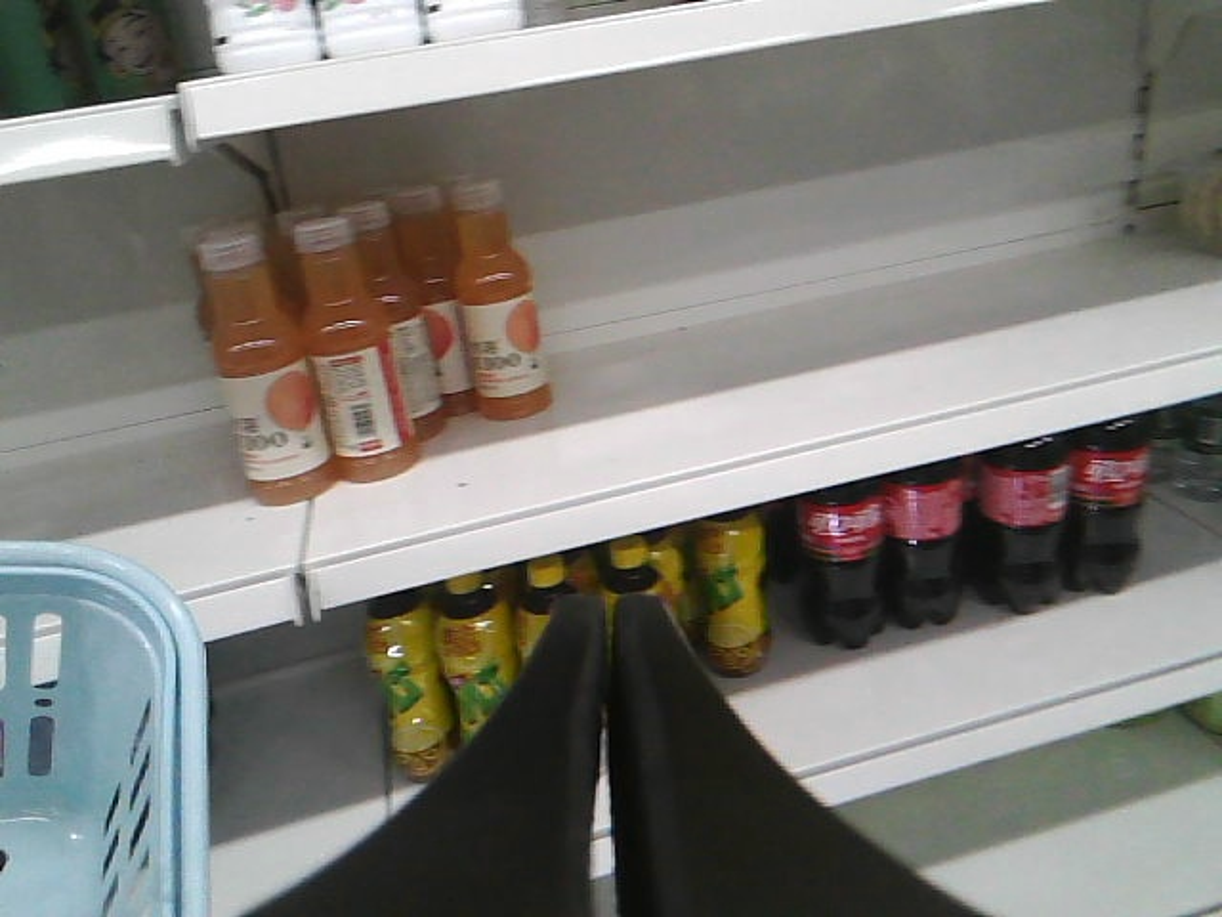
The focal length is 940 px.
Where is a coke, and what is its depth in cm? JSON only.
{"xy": [1110, 459], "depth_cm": 88.4}
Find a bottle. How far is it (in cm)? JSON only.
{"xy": [489, 276], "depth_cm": 77.2}
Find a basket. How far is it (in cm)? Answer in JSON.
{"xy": [104, 682], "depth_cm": 32.4}
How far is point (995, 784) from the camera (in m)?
1.075
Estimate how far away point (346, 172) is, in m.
0.876
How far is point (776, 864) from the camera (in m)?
0.064
